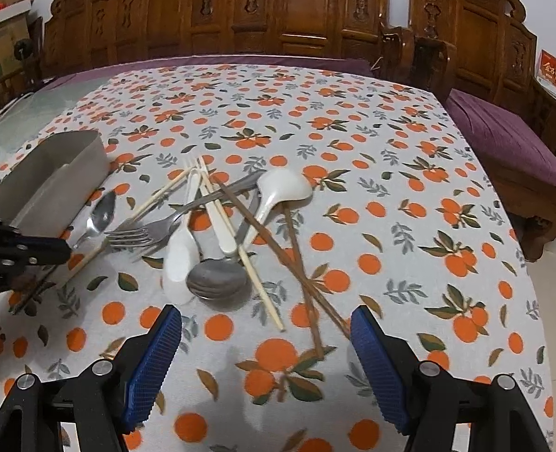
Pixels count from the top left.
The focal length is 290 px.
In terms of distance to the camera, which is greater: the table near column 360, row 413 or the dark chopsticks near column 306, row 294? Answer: the dark chopsticks
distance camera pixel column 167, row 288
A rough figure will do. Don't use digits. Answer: two hundred five millimetres
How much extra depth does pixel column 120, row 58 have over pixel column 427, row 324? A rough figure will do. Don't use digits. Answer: one thousand thirty-five millimetres
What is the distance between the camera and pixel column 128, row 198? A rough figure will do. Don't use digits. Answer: two hundred eighty-five millimetres
